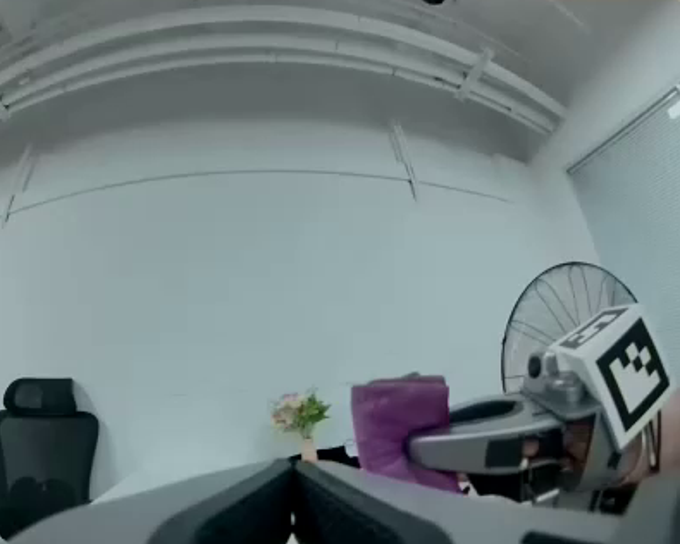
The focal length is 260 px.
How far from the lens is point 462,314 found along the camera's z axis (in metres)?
1.288

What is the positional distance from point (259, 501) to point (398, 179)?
1603mm

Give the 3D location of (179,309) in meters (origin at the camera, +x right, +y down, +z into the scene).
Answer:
(-0.654, 0.131, 0.935)

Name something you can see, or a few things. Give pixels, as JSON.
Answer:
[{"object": "cloth", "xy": [395, 422]}]

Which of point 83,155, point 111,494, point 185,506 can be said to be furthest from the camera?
point 83,155

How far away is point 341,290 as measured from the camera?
3.782 ft

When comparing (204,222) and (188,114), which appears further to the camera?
(188,114)

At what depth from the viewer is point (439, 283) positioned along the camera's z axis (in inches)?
51.73

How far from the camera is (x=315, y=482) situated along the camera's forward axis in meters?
0.073

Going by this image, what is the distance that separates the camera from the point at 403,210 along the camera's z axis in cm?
142.1

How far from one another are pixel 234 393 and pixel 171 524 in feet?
3.267

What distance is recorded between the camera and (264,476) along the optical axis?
0.073 metres

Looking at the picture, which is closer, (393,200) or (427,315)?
(427,315)

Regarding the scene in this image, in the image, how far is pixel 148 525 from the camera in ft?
0.106

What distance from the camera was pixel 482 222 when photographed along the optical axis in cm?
157.8

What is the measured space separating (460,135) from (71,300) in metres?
2.618

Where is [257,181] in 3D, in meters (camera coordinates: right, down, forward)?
(-0.396, -0.462, 1.259)

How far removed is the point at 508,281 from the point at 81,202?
2.407 meters
